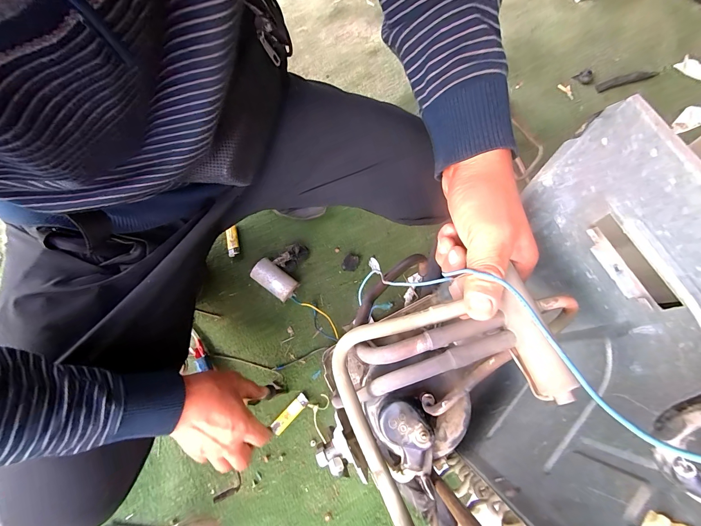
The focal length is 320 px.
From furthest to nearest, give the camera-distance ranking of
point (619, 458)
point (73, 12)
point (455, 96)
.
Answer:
point (455, 96), point (619, 458), point (73, 12)

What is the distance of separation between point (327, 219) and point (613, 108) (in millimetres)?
584

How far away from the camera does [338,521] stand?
553mm

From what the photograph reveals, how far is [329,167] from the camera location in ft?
1.517

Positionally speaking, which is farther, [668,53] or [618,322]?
[668,53]

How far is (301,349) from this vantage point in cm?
64.8

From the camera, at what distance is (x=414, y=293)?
0.678 meters

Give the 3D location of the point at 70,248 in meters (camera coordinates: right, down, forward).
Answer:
(-0.322, -0.017, 0.363)

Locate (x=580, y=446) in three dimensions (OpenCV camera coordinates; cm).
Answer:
(16.5, 13.2, 22.6)

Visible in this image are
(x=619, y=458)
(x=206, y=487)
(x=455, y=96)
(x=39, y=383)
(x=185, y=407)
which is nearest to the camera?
(x=619, y=458)

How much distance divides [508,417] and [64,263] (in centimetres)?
52.6

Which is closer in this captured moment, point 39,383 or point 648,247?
point 648,247

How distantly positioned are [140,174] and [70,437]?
0.250 meters

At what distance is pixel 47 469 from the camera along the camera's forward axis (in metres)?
0.351

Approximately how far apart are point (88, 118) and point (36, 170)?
0.053 metres

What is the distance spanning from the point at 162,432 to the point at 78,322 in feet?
0.500

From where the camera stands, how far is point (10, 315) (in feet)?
1.089

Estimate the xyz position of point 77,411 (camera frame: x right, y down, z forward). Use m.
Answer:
(-0.245, 0.134, 0.283)

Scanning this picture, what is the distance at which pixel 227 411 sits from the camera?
383 mm

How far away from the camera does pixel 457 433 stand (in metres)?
0.337

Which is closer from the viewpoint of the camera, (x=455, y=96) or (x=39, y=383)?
(x=455, y=96)

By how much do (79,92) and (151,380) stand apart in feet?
0.937

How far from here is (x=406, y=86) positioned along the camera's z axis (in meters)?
0.866
